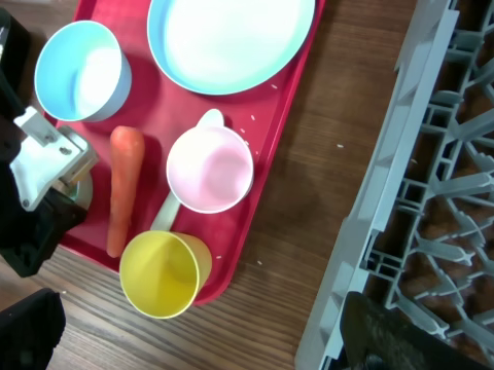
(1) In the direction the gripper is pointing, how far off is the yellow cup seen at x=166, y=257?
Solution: 8.5in forward.
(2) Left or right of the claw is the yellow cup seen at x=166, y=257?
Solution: Left.
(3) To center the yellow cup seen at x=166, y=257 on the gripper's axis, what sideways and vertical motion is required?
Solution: 1.4in left, then 5.7in down.
